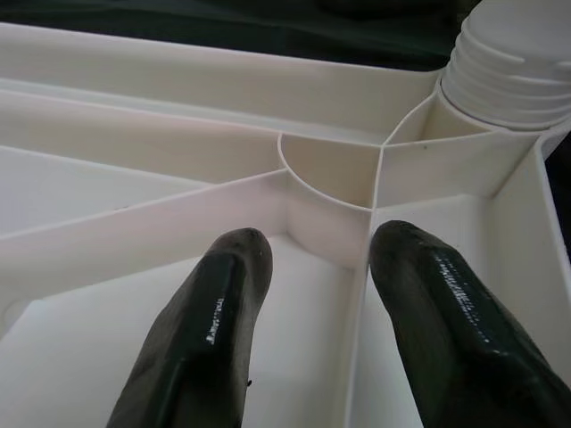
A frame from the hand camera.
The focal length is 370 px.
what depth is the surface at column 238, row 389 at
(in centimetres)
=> 6.5 cm.
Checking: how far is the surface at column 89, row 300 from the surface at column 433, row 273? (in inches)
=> 5.5 in.
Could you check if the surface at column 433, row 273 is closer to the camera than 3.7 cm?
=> No.
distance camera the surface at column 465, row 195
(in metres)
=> 0.169 m.
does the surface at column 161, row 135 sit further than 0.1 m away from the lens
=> Yes.
